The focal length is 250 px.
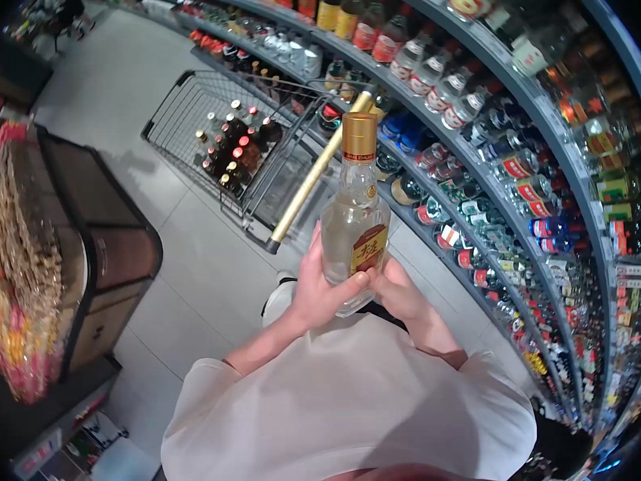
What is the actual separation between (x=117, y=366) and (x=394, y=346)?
2262mm

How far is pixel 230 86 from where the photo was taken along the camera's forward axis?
820 millimetres

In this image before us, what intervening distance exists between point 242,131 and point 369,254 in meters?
0.832

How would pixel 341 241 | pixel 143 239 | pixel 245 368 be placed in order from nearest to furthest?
pixel 341 241 < pixel 245 368 < pixel 143 239

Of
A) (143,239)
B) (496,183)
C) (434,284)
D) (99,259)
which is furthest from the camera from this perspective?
(434,284)

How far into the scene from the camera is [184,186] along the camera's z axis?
1.338m

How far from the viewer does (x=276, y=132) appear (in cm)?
97.4

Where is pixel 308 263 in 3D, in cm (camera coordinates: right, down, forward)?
(-1.6, 3.0, 31.8)

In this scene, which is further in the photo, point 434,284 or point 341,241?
point 434,284

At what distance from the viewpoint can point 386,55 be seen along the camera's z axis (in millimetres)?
565

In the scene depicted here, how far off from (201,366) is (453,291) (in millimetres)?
1558

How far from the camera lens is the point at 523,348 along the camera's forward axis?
1.269 meters

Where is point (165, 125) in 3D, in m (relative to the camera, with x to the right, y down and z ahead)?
(-0.683, -0.511, 0.844)

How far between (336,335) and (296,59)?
1060 millimetres

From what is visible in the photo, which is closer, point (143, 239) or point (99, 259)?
point (99, 259)

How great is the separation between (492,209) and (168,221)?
5.756 feet

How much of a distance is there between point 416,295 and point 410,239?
1221 mm

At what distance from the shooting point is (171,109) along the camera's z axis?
2.690ft

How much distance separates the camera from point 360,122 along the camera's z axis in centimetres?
19.7

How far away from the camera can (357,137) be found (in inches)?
8.19

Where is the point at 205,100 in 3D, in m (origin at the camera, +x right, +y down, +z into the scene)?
(-0.549, -0.677, 0.955)

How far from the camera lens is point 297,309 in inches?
13.22

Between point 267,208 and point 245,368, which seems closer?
point 245,368
